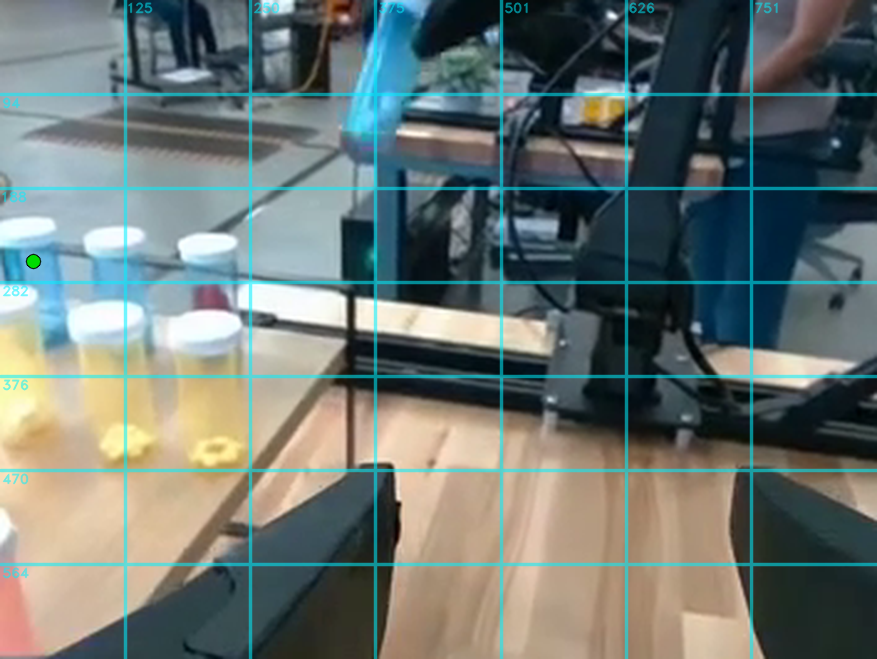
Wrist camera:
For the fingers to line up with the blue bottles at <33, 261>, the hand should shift 23.4 centimetres left.
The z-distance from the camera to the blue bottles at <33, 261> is 37.6 centimetres.
